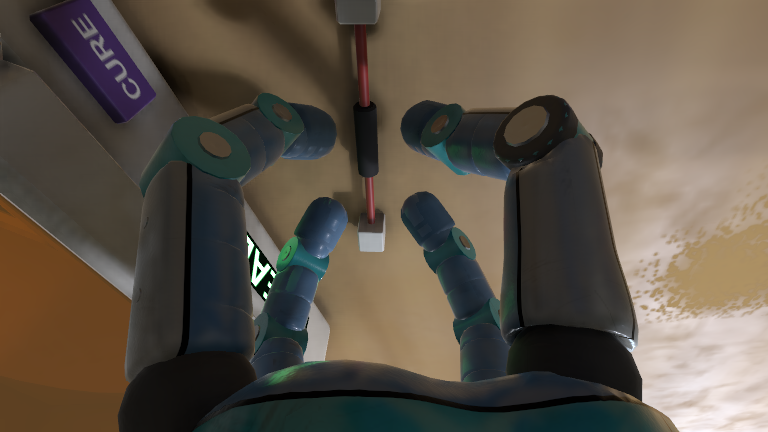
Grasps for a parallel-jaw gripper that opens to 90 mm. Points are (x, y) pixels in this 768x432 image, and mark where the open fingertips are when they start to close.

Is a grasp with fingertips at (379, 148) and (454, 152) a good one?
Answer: No

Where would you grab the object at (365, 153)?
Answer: [[333, 149], [406, 150]]

